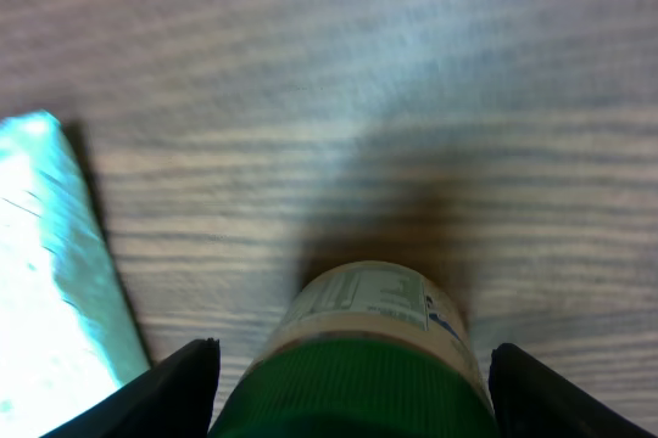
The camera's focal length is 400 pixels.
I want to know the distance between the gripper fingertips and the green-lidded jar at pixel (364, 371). 2.1 cm
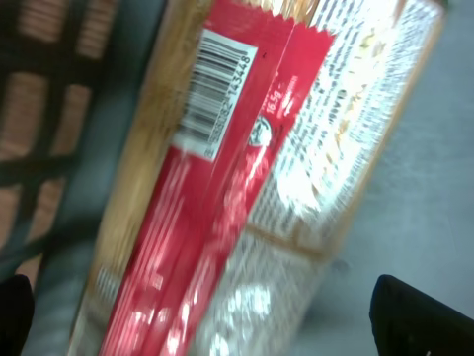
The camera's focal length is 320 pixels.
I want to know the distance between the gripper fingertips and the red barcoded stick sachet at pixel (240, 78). 6.4 cm
